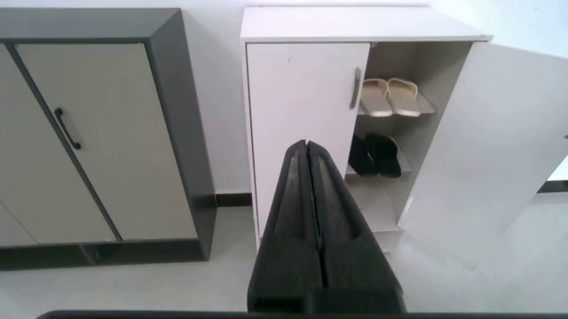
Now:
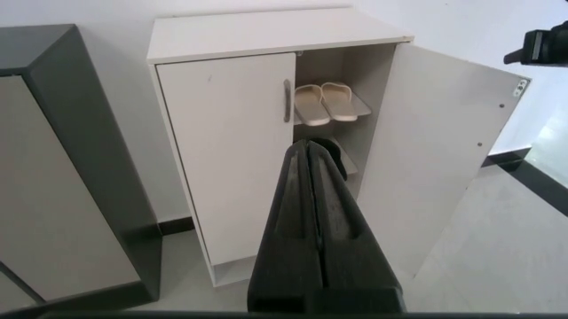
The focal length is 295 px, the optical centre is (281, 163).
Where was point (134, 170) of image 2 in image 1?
[204, 142]
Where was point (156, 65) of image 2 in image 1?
[247, 43]
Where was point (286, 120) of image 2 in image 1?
[351, 107]
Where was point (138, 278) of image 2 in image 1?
[196, 236]
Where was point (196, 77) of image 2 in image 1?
[279, 58]
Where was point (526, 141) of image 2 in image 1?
out of view
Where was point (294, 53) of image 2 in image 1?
[368, 44]
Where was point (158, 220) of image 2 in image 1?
[216, 191]
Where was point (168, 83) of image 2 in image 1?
[254, 61]
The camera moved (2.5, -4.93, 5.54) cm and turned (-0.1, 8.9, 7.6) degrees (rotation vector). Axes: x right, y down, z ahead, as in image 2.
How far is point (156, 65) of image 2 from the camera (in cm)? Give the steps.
In image 1: (247, 43)
Lens distortion: small
Without the rotation = (247, 43) rotated by (0.1, -8.9, -7.6) degrees = (183, 47)
Disparity in x = 183 − 156 = 27 px
Pixels from centre = 183 − 281 = -98 px
Depth = (focal length × move right − pixels from centre × move ahead) ÷ disparity = (295 × 2.5 − (-98) × 5.54) ÷ 27 = (737.5 − (-542.92)) ÷ 27 = 1280.42 ÷ 27 = 47.4 cm
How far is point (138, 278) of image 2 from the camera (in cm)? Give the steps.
In image 1: (196, 236)
Lens distortion: small
Without the rotation = (196, 236) rotated by (0.1, -8.9, -7.6) degrees = (155, 254)
Disparity in y = 254 − 278 = -24 px
Pixels from centre = 254 − 163 = 91 px
Depth = (focal length × move down − pixels from centre × move ahead) ÷ disparity = (295 × (-4.93) − 91 × 5.54) ÷ (-24) = (-1454.35 − 504.14) ÷ (-24) = -1958.49 ÷ (-24) = 81.6 cm
